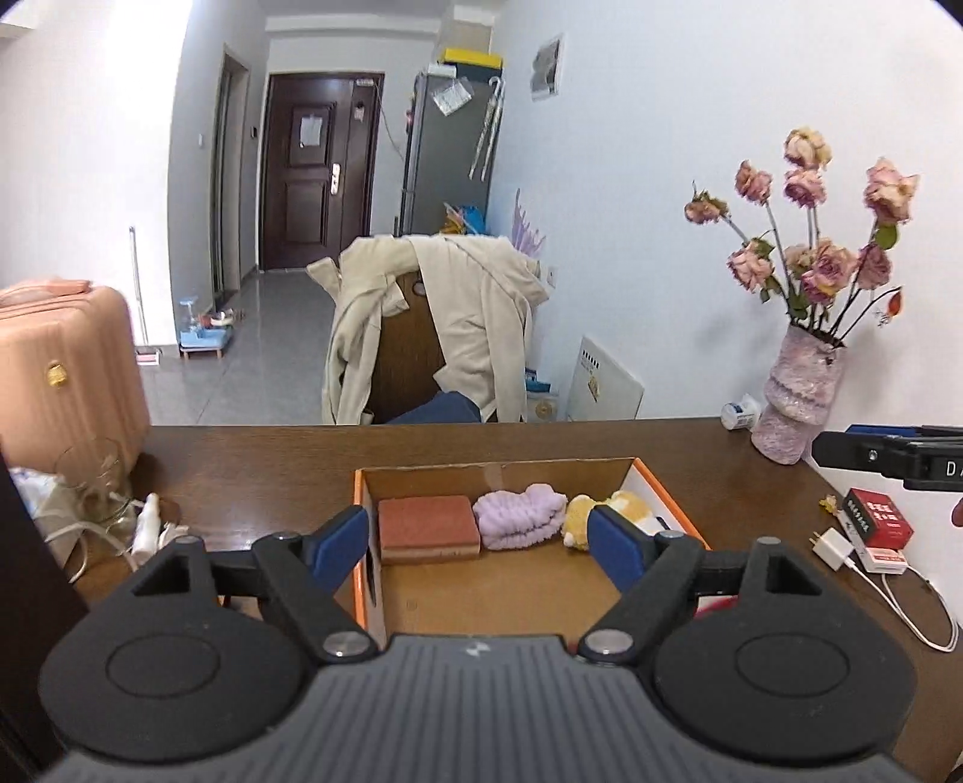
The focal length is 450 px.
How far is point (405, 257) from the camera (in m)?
1.016
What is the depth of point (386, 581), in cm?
38.9
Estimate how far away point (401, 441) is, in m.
0.599
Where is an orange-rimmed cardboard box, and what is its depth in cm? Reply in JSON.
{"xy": [546, 588], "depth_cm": 40.5}
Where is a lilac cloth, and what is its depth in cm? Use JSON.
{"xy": [513, 520], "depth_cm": 43.6}
